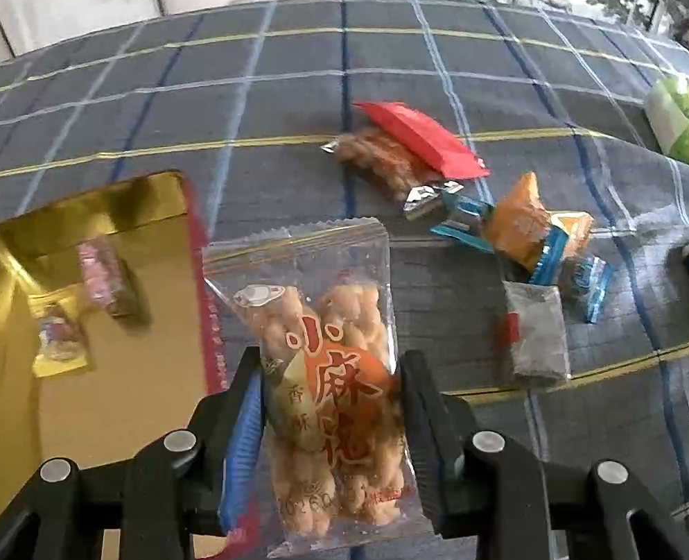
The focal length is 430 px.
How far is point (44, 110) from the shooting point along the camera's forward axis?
0.399m

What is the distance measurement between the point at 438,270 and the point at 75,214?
25.6 centimetres

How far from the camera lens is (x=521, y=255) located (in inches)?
10.05

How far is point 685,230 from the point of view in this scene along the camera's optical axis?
0.285m

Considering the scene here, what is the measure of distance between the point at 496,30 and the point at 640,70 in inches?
8.68

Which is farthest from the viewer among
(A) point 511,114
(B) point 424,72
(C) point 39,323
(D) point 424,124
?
(B) point 424,72

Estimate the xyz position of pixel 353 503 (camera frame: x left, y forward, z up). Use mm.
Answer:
(-3, 101, -58)

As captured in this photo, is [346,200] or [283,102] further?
[283,102]

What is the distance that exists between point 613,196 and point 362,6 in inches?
16.19

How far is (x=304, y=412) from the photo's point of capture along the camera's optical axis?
4.12 inches

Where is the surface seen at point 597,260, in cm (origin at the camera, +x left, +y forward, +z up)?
(-16.0, 23.8, 1.0)

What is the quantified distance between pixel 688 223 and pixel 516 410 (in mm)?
251

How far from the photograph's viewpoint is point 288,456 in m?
0.104

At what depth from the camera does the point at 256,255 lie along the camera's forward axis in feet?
0.383

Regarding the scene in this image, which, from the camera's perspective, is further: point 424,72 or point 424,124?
point 424,72

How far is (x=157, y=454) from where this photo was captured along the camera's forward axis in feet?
0.234

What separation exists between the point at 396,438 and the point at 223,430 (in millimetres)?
46

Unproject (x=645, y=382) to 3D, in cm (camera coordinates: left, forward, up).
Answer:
(-19.4, 22.1, -6.9)

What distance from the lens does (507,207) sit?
0.261 metres

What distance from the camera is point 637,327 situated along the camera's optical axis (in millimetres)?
242

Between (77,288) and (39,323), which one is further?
(77,288)

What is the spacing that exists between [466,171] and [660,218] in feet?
0.603

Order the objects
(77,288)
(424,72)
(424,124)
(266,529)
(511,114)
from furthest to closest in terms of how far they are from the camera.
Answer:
(424,72) → (511,114) → (424,124) → (77,288) → (266,529)
